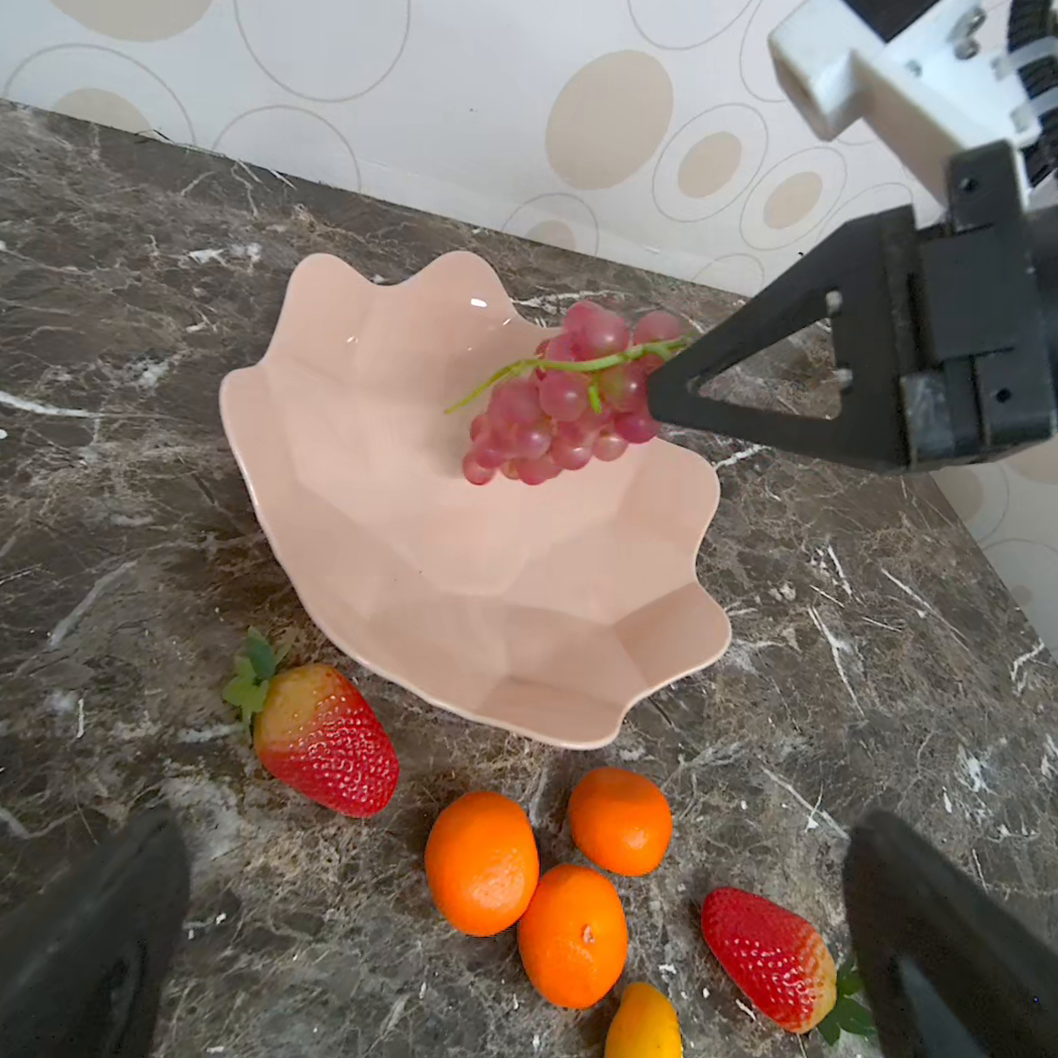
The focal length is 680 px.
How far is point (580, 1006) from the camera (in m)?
0.244
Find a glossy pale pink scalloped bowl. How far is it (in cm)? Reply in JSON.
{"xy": [530, 603], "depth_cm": 34.4}
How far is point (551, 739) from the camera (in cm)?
24.0
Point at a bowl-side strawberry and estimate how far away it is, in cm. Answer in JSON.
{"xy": [321, 737], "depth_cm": 24.2}
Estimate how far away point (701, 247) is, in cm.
65.8
